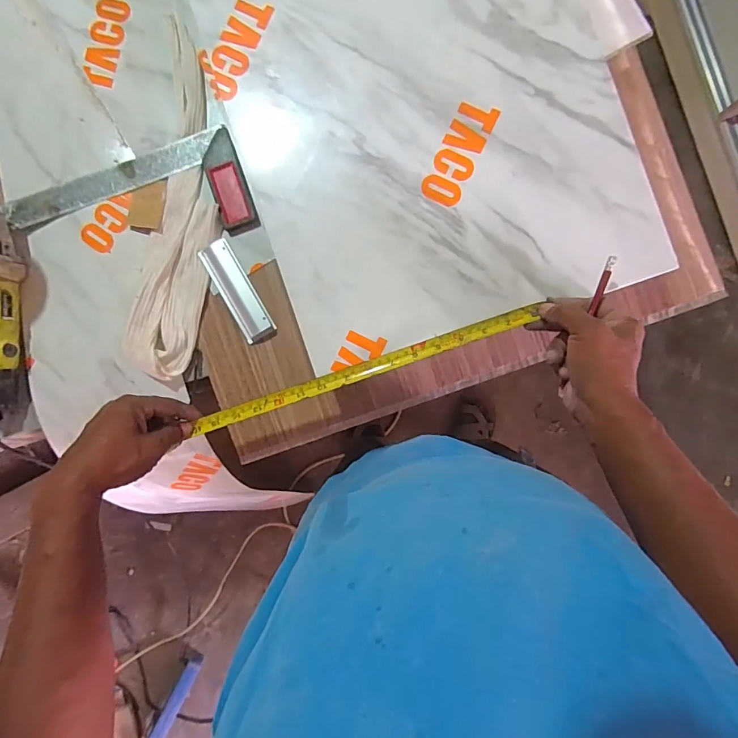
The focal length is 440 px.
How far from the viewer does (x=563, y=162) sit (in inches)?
18.31

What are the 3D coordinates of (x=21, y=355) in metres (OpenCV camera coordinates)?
(-0.434, -0.017, 0.553)

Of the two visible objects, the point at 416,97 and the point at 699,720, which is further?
the point at 416,97

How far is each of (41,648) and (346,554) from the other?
252 millimetres

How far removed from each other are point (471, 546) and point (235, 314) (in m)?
0.40

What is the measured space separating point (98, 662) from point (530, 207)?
22.53 inches

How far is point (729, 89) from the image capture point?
1.25m

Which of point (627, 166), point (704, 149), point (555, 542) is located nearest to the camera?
point (555, 542)

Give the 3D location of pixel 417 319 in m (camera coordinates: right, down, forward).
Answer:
(0.052, -0.053, 0.475)

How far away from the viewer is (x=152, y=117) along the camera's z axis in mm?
556

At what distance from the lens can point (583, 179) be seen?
464mm

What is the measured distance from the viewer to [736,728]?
15.7 centimetres

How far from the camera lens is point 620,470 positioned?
37.1cm

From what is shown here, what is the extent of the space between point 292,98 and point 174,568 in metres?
1.41

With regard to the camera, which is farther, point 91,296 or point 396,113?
point 91,296

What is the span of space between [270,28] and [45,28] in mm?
324

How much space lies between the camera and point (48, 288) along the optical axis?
560 millimetres

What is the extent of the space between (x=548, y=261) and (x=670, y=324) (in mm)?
1091

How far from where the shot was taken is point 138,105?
55.8 cm

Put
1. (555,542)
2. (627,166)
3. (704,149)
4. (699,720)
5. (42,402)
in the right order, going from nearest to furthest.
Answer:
(699,720) → (555,542) → (627,166) → (42,402) → (704,149)

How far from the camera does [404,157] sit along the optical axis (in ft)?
1.56

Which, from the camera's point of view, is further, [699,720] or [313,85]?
[313,85]

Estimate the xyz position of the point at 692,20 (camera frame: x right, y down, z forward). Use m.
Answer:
(0.911, -0.981, 1.248)
